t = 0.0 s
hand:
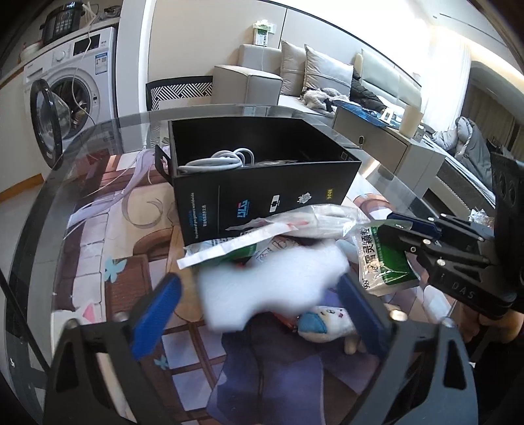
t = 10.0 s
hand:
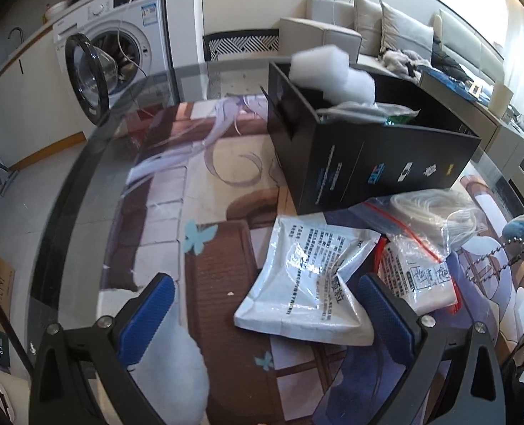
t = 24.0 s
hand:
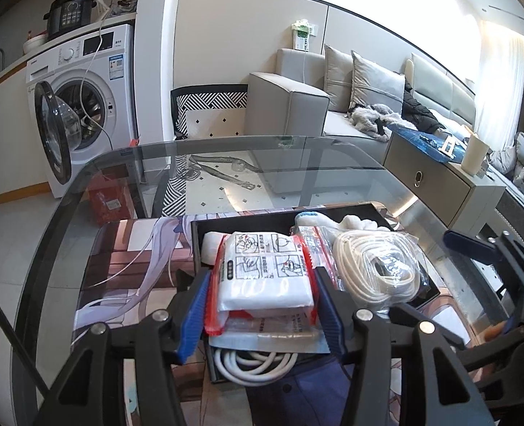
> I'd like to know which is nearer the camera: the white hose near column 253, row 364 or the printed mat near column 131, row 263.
The white hose is in front.
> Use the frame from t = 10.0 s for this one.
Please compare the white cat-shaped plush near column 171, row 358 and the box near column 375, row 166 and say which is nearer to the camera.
The nearer one is the white cat-shaped plush.
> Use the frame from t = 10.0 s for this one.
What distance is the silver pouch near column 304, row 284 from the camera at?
Close to 114 millimeters.
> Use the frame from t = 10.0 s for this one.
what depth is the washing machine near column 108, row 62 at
The washing machine near column 108, row 62 sits about 543 millimeters away.
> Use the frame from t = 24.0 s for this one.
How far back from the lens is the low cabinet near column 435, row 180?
About 596 millimeters.
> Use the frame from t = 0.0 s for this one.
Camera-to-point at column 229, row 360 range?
Roughly 108 millimeters.
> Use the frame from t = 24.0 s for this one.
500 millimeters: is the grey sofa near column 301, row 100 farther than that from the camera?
yes
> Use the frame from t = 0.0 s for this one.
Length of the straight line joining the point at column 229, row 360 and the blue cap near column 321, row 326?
I get 65 millimeters.
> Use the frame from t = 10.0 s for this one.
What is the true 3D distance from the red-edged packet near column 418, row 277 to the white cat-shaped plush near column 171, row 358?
About 146 millimeters, straight-line.
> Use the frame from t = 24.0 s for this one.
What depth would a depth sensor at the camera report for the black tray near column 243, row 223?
I'd estimate 175 millimeters.
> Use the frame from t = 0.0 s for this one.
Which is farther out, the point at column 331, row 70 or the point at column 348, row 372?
I'd go with the point at column 331, row 70.
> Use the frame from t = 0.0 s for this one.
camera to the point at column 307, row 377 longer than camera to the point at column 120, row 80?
no
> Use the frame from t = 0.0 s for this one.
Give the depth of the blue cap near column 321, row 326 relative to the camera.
105 millimeters.
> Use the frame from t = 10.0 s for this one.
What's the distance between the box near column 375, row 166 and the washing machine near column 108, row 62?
I get 971 millimeters.
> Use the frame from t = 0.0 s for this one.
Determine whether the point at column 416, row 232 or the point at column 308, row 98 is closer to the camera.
The point at column 416, row 232, I think.
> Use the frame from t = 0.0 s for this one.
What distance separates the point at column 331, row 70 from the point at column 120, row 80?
They're about 1369 millimeters apart.
